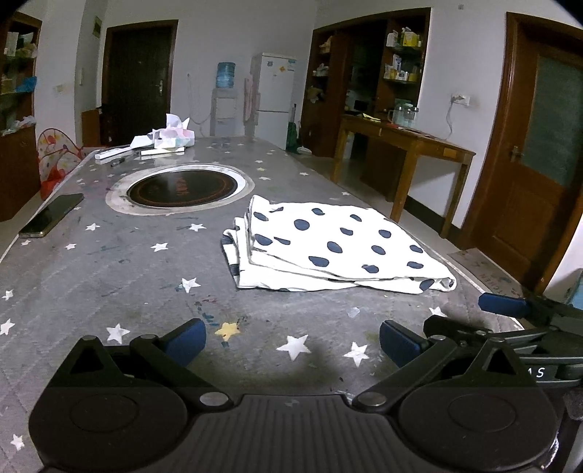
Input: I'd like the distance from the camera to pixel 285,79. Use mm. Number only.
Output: 3079
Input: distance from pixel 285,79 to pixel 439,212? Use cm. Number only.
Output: 262.1
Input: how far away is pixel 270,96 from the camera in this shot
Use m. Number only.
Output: 3.155
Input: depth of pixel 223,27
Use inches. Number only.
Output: 105.6
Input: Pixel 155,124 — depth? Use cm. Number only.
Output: 320.9
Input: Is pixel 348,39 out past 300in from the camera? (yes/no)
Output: No.
